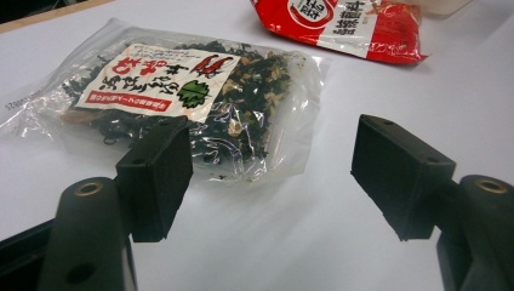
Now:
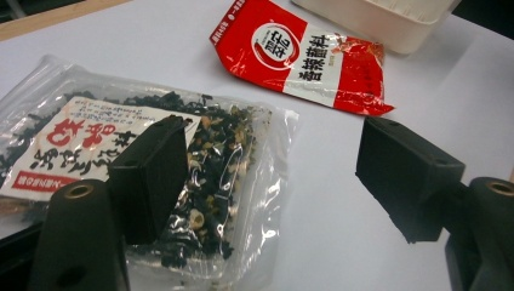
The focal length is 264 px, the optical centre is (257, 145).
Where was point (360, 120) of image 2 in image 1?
[393, 69]
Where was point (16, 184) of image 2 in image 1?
[88, 100]
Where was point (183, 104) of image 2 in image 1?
[225, 50]
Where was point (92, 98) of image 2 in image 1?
[148, 45]
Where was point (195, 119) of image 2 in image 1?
[235, 57]
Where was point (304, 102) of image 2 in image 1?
[338, 54]
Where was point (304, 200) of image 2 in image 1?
[336, 129]
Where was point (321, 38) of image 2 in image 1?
[356, 3]
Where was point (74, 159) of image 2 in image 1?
[133, 83]
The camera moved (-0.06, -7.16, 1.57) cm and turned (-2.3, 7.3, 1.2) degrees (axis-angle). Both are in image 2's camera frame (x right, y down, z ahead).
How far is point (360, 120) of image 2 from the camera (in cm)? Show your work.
Match in image 1: (393, 69)
Lens distortion: small
Without the rotation = (393, 69) rotated by (2.3, -7.3, -1.2) degrees = (353, 59)
Parallax in y = 59 − 120 = -61 px
Pixels from centre = 59 − 145 = -86 px
Depth = (focal length × move down − pixels from centre × move ahead) ÷ parallax = (264 × (-7.16) − (-86) × 1.57) ÷ (-61) = (-1890.24 − (-135.02)) ÷ (-61) = -1755.22 ÷ (-61) = 28.8 cm
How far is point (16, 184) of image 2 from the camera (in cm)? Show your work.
Match in image 1: (88, 100)
Lens distortion: small
Without the rotation = (88, 100) rotated by (2.3, -7.3, -1.2) degrees = (33, 88)
Parallax in y = 88 − 184 = -96 px
Pixels from centre = 88 − 145 = -57 px
Depth = (focal length × move down − pixels from centre × move ahead) ÷ parallax = (264 × (-7.16) − (-57) × 1.57) ÷ (-96) = (-1890.24 − (-89.49)) ÷ (-96) = -1800.75 ÷ (-96) = 18.8 cm
